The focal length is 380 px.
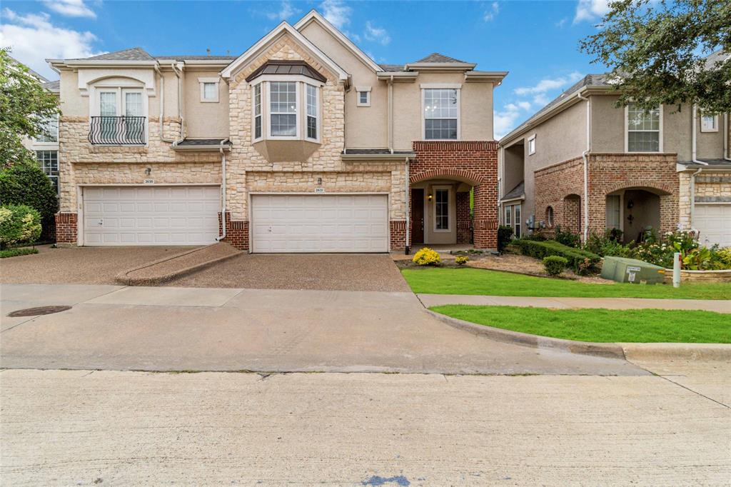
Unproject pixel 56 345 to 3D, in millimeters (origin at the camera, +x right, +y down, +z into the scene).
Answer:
(-4155, 1379, 5105)

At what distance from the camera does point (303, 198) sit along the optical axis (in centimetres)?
1551

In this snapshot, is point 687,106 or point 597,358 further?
point 687,106

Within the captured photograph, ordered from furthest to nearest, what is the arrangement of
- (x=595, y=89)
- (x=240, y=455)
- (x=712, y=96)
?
(x=595, y=89) → (x=712, y=96) → (x=240, y=455)

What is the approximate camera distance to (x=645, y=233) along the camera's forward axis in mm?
15797

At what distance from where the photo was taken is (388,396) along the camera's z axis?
378 cm

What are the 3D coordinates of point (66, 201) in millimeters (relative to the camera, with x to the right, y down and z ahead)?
(-12124, -1691, 15359)

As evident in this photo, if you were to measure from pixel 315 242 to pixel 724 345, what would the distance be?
492 inches

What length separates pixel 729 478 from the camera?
258 centimetres

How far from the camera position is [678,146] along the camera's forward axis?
15.3 meters

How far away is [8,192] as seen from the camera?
15.4 meters

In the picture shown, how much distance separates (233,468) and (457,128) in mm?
15282

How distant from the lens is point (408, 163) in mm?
15375

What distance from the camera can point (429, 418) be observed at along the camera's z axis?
132 inches

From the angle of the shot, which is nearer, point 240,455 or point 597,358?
point 240,455

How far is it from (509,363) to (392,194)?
36.9 feet

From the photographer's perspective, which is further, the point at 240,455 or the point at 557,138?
the point at 557,138

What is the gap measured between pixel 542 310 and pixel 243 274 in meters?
7.51

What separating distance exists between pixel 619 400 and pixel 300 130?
13051mm

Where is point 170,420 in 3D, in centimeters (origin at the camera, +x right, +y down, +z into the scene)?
(-167, 152, 325)

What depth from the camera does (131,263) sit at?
37.1 ft

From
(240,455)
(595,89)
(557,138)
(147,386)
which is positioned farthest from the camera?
(557,138)

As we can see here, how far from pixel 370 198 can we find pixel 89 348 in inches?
464
